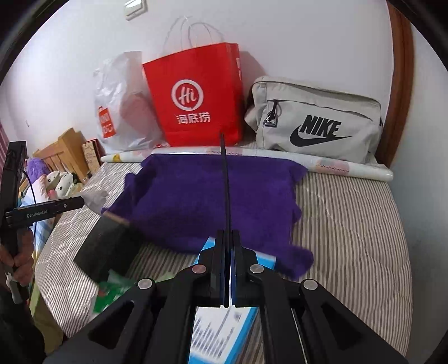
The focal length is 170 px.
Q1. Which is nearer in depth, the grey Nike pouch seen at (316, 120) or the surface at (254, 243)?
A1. surface at (254, 243)

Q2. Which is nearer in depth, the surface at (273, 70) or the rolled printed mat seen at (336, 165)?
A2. rolled printed mat seen at (336, 165)

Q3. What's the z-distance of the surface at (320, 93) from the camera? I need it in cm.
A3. 29.7

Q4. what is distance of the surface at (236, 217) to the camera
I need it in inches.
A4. 11.6

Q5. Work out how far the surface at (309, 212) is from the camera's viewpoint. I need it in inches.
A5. 11.3

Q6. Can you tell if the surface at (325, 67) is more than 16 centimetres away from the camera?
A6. Yep

